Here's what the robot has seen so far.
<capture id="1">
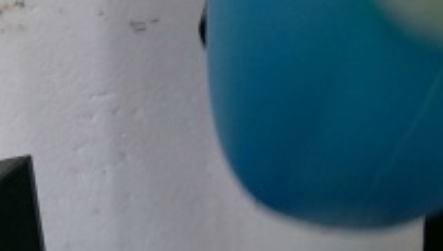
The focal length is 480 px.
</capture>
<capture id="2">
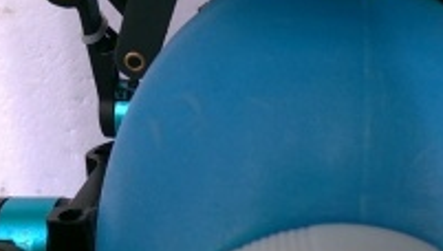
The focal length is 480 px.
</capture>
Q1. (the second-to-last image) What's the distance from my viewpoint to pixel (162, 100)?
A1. approx. 10.9 inches

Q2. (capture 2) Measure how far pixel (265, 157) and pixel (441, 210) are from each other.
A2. approx. 1.2 inches

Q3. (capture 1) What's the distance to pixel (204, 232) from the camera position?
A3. approx. 11.4 inches

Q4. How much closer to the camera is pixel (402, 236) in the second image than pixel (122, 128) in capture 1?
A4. 8.1 inches

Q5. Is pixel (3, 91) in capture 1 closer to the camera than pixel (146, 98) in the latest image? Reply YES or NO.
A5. NO

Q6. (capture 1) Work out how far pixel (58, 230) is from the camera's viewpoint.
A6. approx. 11.3 inches

